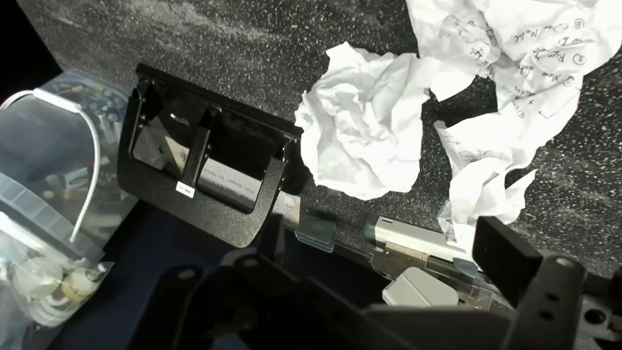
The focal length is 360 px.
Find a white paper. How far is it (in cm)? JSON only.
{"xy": [376, 115], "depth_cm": 22.4}
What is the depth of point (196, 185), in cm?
46.1
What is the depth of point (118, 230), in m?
0.679
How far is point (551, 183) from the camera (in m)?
0.331
